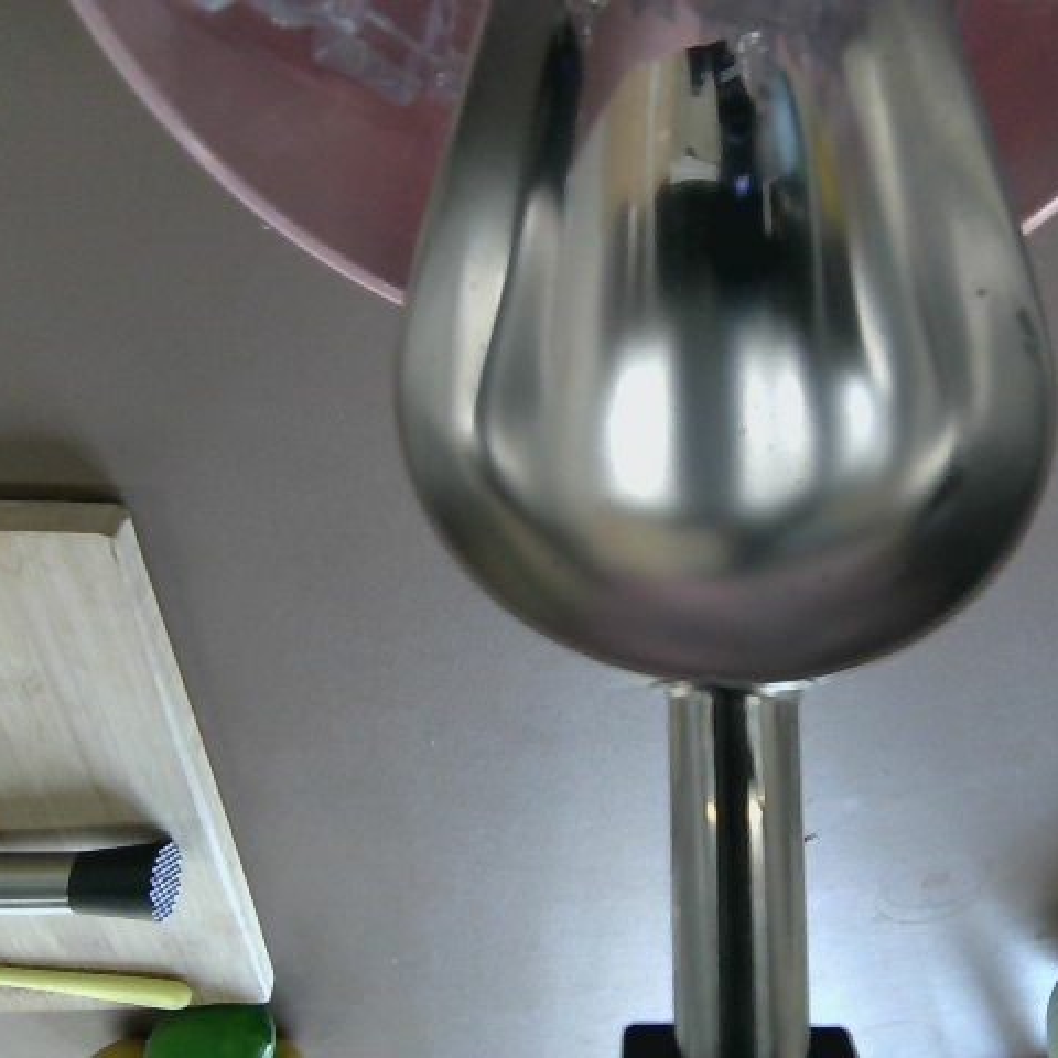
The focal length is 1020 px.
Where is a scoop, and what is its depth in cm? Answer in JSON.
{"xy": [726, 375], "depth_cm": 11.0}
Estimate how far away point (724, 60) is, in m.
0.113
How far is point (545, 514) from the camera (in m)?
0.116
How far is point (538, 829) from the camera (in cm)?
47.7
